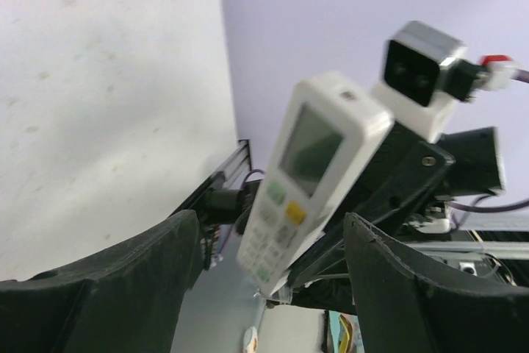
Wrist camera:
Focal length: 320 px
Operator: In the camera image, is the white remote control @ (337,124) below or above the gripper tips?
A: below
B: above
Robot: B
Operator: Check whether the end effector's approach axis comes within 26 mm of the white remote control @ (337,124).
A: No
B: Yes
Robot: A
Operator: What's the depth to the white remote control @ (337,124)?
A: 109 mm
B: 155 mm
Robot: A
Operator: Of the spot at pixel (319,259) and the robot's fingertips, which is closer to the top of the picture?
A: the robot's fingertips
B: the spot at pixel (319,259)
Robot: A
